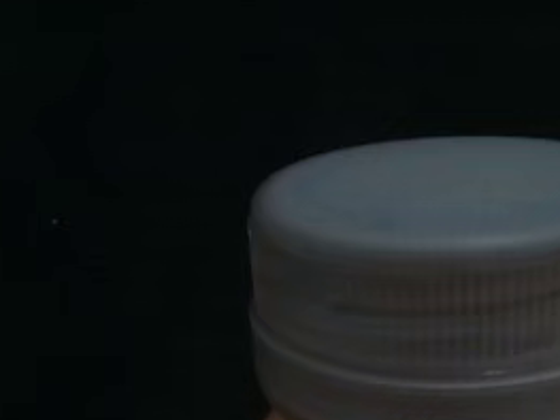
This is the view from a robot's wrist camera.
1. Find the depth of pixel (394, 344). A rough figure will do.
6 cm
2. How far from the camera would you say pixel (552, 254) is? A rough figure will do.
6 cm
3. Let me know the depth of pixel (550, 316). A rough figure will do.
6 cm
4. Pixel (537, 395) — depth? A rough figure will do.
6 cm
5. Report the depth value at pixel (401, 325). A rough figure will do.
6 cm
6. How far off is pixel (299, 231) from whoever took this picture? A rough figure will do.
6 cm
